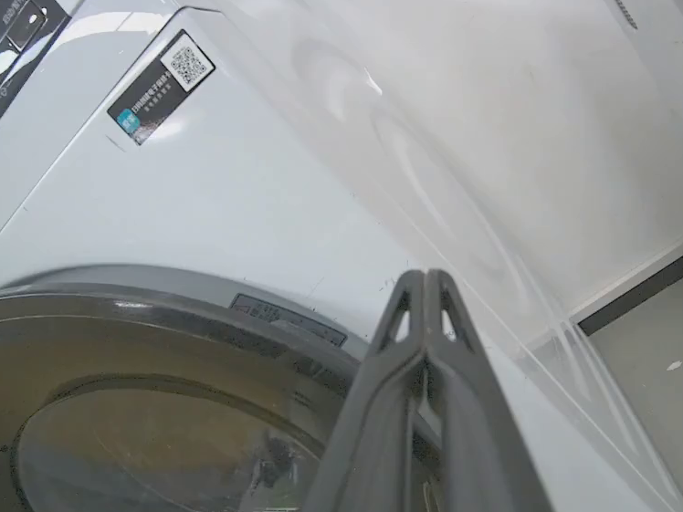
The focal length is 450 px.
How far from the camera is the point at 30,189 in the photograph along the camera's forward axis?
297mm

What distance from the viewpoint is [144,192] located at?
0.930 feet

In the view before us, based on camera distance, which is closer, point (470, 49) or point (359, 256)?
point (359, 256)

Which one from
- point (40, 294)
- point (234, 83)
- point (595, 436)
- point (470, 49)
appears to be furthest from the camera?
point (470, 49)

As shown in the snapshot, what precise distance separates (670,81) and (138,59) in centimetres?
53.1

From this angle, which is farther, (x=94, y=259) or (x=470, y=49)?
(x=470, y=49)

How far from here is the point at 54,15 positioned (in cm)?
25.3

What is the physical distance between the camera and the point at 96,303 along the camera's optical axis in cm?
28.4

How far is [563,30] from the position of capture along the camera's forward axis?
0.634 meters

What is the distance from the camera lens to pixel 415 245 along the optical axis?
28.3cm

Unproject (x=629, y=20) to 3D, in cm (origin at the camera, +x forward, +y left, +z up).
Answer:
(44.2, -31.2, 26.0)

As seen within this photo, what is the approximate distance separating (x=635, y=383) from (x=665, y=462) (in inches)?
6.03

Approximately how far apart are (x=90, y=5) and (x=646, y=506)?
51.5 centimetres

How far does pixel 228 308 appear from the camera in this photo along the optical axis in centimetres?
30.1

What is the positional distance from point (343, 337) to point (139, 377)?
0.141m

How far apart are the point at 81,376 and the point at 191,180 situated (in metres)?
0.166

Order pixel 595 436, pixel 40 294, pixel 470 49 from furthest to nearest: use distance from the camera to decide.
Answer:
pixel 470 49 > pixel 595 436 > pixel 40 294

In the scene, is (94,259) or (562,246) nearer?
(94,259)

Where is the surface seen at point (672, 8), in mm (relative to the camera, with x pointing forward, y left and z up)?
(351, -291, 222)

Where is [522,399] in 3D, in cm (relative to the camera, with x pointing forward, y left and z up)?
(29.6, -12.5, -10.0)

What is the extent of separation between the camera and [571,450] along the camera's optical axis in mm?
316

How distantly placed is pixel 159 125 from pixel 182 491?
14.00 inches

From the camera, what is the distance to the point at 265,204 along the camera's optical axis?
272mm
